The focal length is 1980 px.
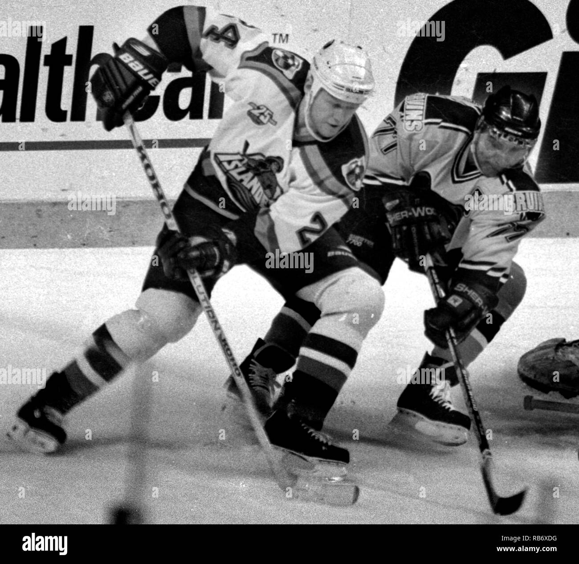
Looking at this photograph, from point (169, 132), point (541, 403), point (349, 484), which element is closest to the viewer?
point (349, 484)

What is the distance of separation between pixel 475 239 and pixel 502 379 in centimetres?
85

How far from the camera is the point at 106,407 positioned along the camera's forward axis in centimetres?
535

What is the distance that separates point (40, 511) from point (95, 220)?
8.05ft

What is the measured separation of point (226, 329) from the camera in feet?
19.7

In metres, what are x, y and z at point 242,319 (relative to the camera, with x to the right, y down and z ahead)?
(-0.15, 0.12, 6.08)

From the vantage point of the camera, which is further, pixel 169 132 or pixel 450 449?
pixel 169 132

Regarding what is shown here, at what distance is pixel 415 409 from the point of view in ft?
18.1

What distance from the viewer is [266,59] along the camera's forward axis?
5.00 m

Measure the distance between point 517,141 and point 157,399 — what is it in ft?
4.04

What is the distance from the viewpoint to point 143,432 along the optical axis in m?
5.14

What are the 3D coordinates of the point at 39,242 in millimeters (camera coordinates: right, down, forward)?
(-844, -133, 6676)

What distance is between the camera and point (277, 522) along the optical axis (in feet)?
14.6

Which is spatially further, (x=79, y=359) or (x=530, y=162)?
(x=530, y=162)

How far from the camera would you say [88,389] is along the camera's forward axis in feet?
15.9

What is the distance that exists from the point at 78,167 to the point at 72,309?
30.1 inches

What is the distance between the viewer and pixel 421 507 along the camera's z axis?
15.3ft

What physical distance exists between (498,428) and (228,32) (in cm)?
136

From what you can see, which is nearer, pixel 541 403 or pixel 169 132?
pixel 541 403

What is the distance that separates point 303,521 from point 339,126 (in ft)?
3.44

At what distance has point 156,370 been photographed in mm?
5727

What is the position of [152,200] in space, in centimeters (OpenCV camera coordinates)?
(-47, -28, 670)

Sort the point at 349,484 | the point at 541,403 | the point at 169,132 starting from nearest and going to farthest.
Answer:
the point at 349,484 < the point at 541,403 < the point at 169,132
